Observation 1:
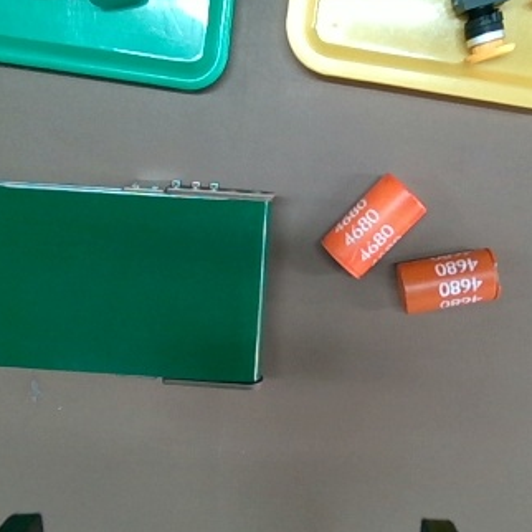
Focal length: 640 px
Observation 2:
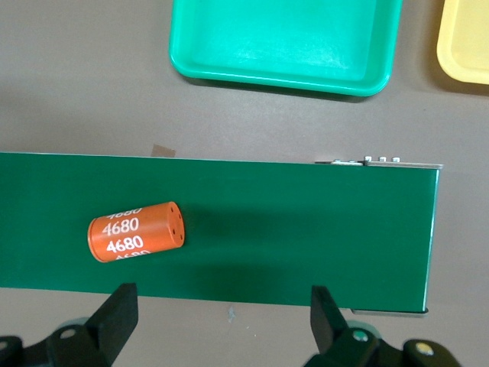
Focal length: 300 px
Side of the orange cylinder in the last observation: left.
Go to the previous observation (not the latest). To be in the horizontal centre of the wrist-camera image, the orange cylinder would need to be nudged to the left.
